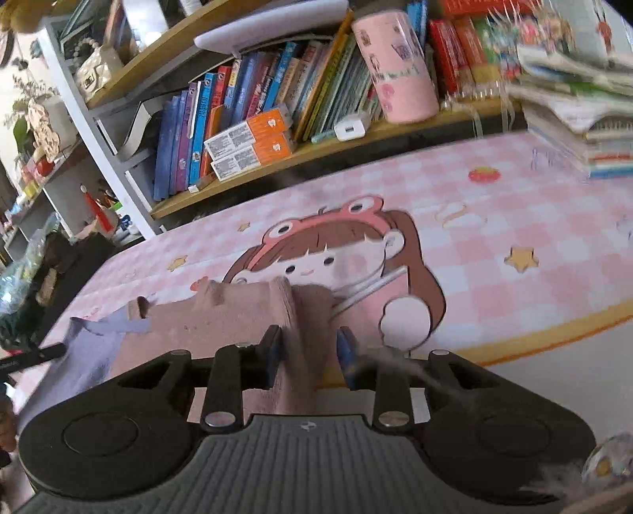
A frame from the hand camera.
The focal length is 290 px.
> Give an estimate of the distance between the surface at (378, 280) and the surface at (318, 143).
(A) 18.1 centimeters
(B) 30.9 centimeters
B
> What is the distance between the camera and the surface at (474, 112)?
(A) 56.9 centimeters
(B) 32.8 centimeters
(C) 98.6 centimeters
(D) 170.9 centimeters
B
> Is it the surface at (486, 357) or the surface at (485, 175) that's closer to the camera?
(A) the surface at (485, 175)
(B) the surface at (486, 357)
B
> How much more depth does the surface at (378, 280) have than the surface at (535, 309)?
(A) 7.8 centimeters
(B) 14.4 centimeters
A
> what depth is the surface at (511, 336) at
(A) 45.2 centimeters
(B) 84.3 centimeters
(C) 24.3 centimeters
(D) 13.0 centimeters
D
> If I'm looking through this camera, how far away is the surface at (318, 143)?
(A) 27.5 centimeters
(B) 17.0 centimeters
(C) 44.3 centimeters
C
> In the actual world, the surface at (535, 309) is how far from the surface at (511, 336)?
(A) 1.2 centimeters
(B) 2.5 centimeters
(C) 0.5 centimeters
B
